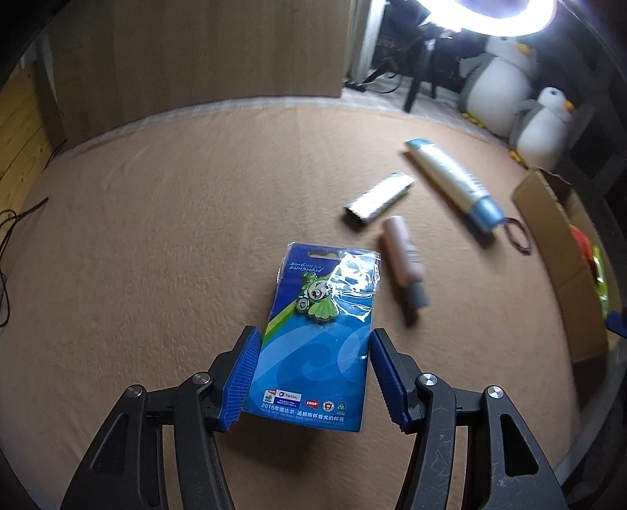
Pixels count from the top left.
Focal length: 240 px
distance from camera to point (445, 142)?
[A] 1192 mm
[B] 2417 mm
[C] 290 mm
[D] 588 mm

C

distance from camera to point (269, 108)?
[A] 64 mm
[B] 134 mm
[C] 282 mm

C

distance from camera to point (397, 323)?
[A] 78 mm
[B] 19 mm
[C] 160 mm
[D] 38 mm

C

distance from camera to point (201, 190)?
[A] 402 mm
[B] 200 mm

B

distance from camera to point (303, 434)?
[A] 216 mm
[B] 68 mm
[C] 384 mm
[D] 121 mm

D

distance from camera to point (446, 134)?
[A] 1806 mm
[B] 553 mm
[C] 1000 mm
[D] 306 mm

D

